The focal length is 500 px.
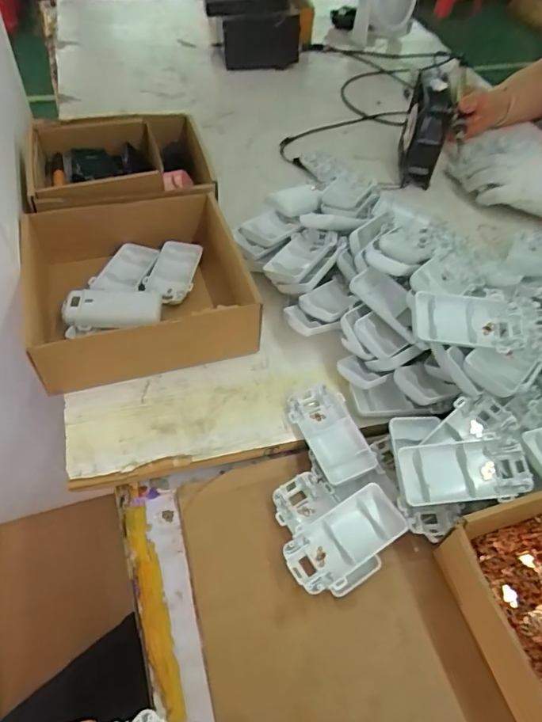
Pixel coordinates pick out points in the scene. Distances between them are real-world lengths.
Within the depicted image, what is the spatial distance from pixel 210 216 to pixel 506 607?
1.506 ft

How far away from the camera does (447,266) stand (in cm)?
49.7

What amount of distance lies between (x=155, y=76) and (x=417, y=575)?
90.2 cm

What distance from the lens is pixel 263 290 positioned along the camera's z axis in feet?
1.863

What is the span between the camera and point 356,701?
1.097ft

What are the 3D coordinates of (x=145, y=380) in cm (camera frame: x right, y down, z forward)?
(-12.0, 1.9, 47.5)

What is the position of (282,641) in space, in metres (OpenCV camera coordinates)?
(0.008, 0.203, 0.360)

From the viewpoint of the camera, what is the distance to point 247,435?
1.447 feet

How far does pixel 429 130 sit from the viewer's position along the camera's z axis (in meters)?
0.652

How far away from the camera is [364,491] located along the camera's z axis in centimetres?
40.2

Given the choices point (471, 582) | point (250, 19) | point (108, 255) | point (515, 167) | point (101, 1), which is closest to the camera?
point (471, 582)

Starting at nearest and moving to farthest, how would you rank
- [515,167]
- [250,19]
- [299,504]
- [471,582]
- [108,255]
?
[471,582] < [299,504] < [108,255] < [515,167] < [250,19]

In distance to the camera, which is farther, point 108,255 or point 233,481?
point 108,255

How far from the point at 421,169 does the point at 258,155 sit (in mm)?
235

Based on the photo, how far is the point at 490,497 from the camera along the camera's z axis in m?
0.366

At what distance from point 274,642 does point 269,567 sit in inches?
2.07

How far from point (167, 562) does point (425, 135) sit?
1.959ft

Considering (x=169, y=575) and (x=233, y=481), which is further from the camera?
(x=233, y=481)

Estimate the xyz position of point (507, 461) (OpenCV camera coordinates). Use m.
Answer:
(0.184, 0.078, 0.387)

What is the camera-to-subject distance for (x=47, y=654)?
708 millimetres

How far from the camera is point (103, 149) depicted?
0.638 metres

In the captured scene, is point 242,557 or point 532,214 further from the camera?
point 532,214

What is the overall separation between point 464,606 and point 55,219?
20.30 inches
